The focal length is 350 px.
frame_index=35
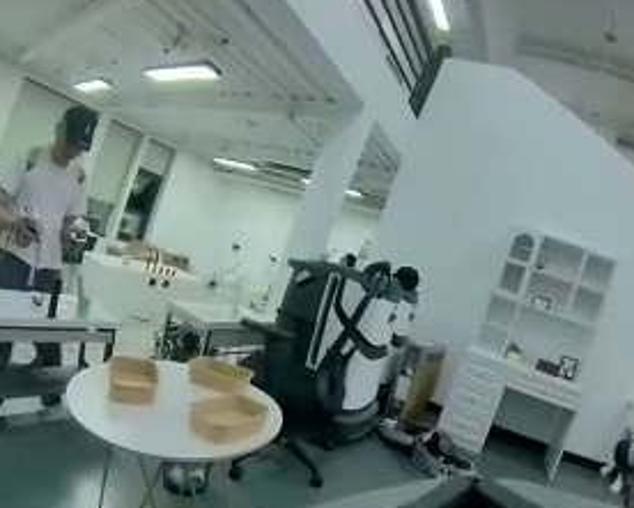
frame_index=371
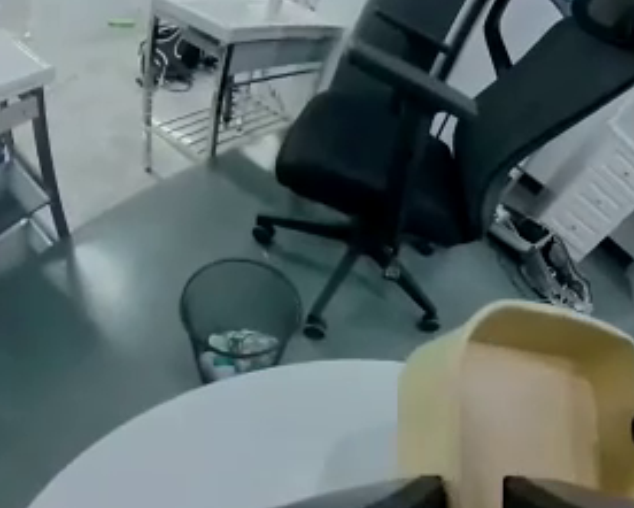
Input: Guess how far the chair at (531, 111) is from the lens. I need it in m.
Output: Maybe 0.66m.
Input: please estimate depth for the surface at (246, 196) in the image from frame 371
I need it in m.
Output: Roughly 1.32m.
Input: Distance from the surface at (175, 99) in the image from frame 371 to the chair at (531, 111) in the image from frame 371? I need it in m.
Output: Around 2.12m, point to point.
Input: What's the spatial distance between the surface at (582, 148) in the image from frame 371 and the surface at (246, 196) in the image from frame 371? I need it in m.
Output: About 1.96m.
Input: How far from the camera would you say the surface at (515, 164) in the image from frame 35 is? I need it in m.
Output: 2.87m, roughly.
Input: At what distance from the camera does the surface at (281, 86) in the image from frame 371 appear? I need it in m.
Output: About 2.02m from the camera.
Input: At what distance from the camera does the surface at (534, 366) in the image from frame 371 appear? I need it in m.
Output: The camera is 0.14m from the surface at (534, 366) in the image from frame 371.
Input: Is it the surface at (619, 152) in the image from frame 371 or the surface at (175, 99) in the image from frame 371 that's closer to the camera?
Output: Looks like the surface at (619, 152) in the image from frame 371.
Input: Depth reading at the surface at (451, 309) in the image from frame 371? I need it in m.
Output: Maybe 1.18m.
